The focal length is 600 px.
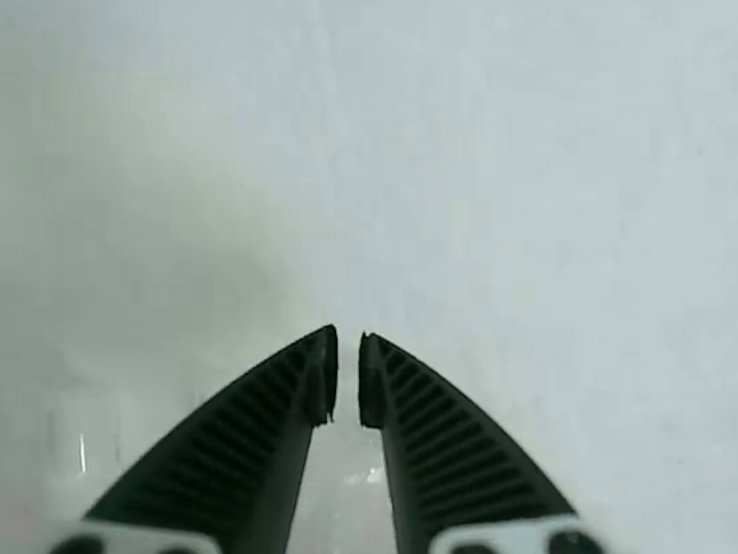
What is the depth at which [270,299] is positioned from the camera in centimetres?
19.9

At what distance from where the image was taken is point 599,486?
0.638ft

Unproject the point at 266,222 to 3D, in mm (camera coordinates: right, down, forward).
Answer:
(-34, -18, 199)

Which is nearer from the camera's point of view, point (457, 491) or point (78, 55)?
point (457, 491)

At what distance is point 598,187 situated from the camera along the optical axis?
0.624 feet

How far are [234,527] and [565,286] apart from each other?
0.139m

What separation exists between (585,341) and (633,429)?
32 millimetres

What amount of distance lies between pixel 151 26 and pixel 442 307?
0.132 meters

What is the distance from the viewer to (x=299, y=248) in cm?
19.9

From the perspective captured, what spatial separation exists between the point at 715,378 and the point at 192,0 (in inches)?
8.12

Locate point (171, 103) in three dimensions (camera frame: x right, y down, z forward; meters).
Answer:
(-0.065, -0.057, 0.200)

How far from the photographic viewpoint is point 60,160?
0.669ft

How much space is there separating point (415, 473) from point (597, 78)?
14.5cm

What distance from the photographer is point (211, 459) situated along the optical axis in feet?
0.318

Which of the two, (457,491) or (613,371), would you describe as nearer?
(457,491)

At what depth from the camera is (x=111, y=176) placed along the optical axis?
20.3 cm

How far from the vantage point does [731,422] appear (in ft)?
0.623

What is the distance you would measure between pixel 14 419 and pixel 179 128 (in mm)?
115

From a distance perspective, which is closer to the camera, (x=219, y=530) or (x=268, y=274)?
(x=219, y=530)

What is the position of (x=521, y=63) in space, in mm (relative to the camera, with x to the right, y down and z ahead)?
(48, -67, 190)

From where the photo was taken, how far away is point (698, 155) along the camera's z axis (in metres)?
0.188
